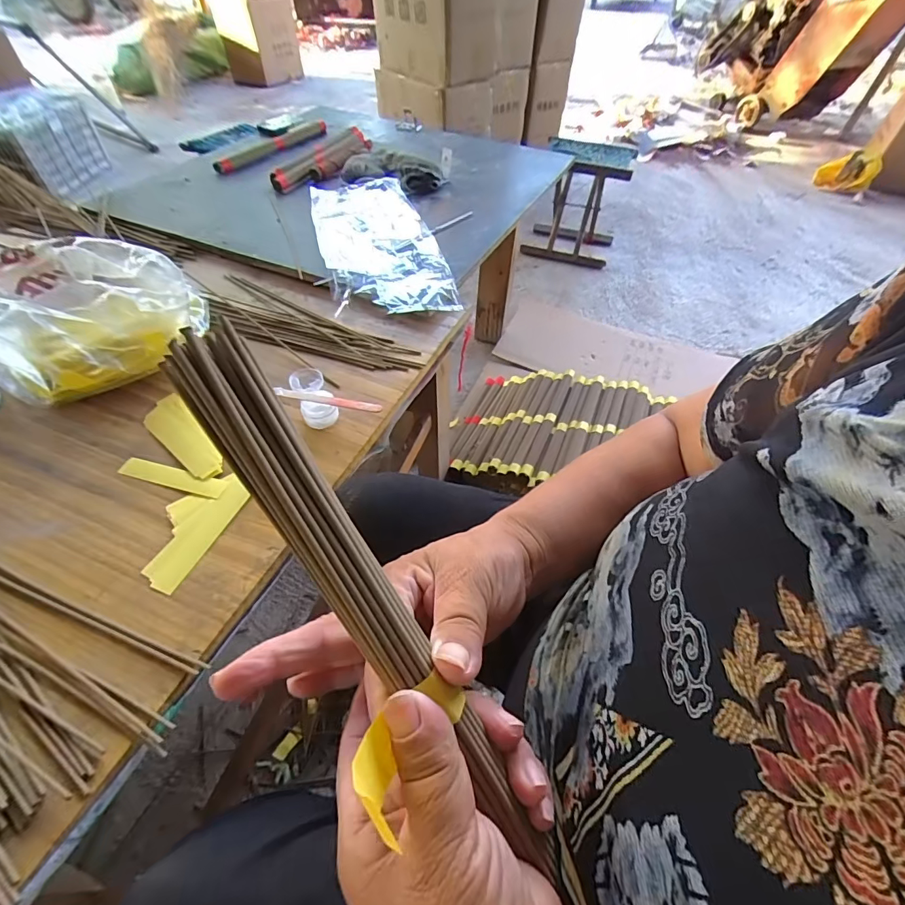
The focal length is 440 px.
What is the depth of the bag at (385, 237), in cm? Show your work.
Endpoints: (309, 189), (461, 309)
Actual size ≈ 30.8 cm
Apparent size = √((461 - 309)² + (309 - 189)²) = 194 px
Distance = focal length · actual size / apparent size = 440 · 30.8 / 194 = 69.9 cm
